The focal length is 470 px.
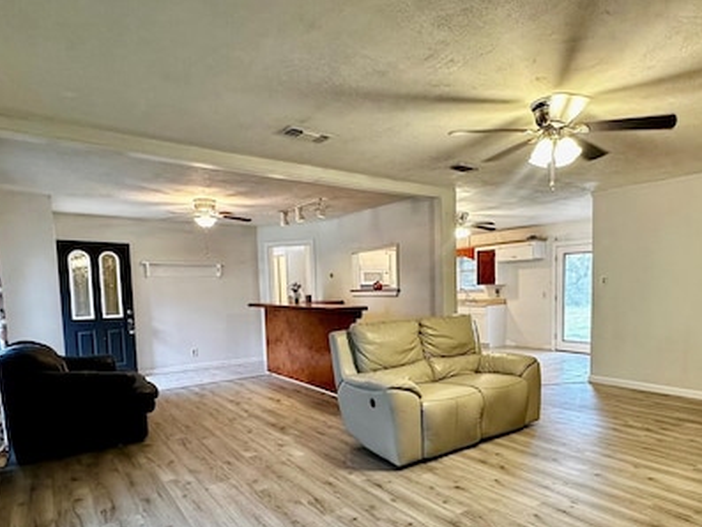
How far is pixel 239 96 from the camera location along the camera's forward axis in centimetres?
295

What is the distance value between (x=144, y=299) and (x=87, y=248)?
998 millimetres

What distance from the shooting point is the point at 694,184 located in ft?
15.1

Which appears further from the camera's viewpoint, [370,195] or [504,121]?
[370,195]

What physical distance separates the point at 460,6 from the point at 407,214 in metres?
3.99

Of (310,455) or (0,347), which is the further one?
(0,347)

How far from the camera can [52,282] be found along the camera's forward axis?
18.9 feet

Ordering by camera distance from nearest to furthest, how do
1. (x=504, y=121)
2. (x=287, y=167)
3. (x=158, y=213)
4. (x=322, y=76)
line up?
(x=322, y=76), (x=504, y=121), (x=287, y=167), (x=158, y=213)

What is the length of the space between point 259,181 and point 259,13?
298 centimetres

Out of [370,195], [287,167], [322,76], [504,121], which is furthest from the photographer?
[370,195]

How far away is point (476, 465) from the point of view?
122 inches

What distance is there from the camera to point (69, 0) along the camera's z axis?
2069 millimetres

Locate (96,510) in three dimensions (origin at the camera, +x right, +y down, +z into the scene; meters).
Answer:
(-1.49, 1.48, 2.85)

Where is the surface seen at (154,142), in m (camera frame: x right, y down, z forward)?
(-1.38, -0.84, 3.81)

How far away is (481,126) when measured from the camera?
3.35 metres

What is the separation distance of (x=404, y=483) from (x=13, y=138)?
3.48m

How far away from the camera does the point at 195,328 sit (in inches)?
313

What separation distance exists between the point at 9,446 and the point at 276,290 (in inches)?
198

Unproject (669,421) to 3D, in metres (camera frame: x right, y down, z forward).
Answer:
(2.85, 1.41, 3.76)

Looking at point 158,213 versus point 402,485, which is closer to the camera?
point 402,485

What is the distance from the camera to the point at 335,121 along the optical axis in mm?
3328

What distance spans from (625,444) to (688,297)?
2196 millimetres

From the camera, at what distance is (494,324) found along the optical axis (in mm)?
9004
